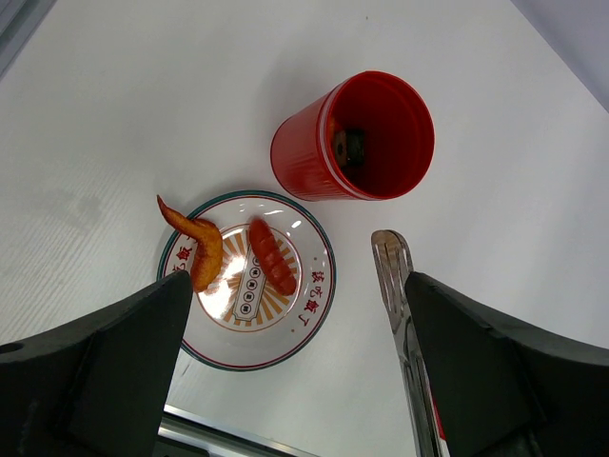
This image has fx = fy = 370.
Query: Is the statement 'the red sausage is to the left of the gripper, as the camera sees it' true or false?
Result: True.
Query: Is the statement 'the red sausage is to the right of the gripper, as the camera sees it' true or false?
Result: False.
